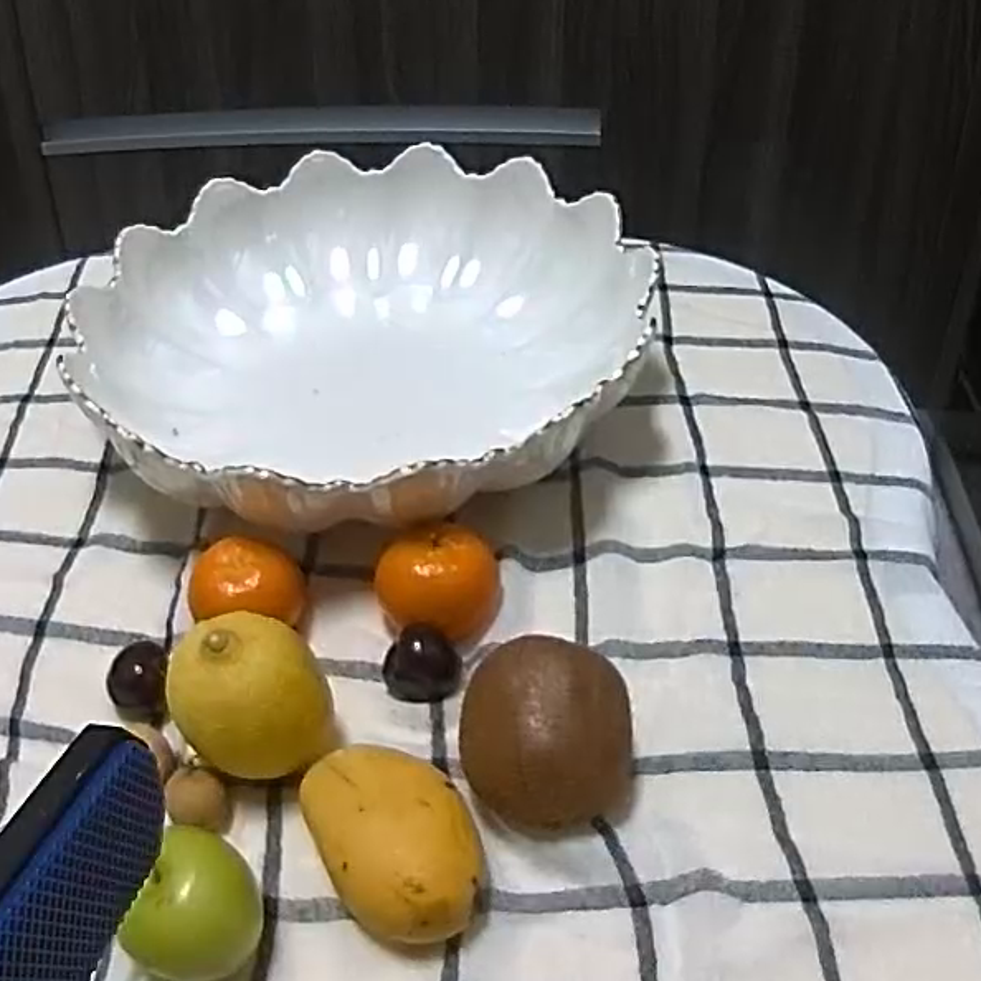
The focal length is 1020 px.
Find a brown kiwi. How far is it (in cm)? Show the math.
Pixel: (542, 701)
Opposite edges: (545, 636), (545, 829)
Size in pixels = 829 - 636 = 193 px
Real size: about 6.3 cm
Distance from the camera = focal length * real size / size in pixels = 1020 * 6.3 / 193 = 33.3 cm
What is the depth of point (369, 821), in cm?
28.8
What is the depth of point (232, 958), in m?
0.255
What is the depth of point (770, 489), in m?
0.462
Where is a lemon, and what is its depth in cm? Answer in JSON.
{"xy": [248, 694], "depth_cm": 30.1}
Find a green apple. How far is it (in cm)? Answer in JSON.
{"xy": [194, 925], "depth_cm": 25.0}
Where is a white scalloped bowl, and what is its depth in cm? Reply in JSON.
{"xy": [395, 344], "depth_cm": 53.6}
